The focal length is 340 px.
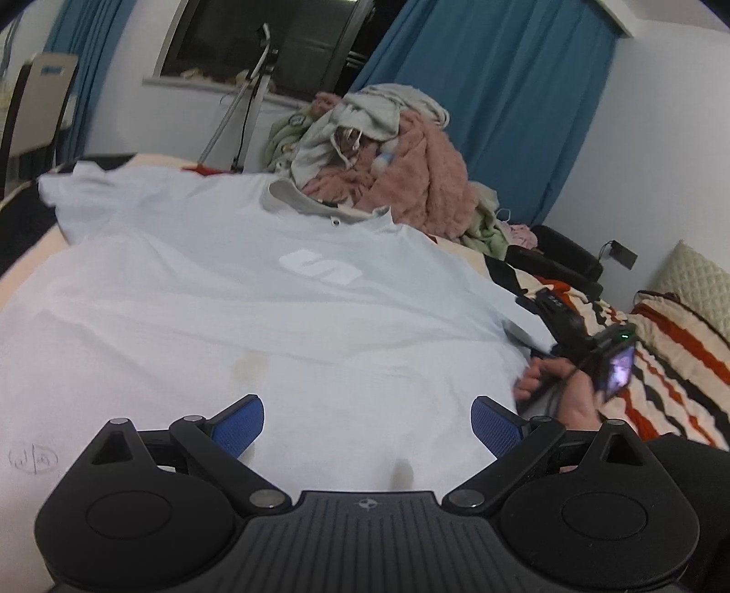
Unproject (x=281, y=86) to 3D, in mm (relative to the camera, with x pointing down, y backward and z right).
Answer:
(-1130, -1362, -421)

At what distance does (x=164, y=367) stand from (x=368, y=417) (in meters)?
0.14

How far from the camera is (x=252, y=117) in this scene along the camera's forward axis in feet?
3.62

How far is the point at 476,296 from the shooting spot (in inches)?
19.63

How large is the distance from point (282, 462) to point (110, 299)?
174mm

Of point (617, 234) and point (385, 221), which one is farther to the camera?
point (617, 234)

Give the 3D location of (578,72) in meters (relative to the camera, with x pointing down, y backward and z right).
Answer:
(-1.460, -1.336, 1.274)

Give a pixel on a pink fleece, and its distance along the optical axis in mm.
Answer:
(410, 178), 1048 mm

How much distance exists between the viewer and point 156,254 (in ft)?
0.87

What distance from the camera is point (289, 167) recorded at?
114.6 cm

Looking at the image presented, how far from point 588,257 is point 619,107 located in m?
1.01

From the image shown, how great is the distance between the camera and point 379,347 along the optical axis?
29.8 centimetres

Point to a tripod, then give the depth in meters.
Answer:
[255,116], 1.105 meters

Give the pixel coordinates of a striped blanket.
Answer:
[675,360]

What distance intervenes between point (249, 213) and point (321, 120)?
845 mm

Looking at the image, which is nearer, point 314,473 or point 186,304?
point 314,473

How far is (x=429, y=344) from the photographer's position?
334 millimetres

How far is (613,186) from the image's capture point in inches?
55.60

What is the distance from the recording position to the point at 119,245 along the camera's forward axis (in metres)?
0.24

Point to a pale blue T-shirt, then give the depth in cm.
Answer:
(255, 310), 27.4 cm

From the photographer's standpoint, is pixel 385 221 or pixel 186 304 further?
pixel 385 221
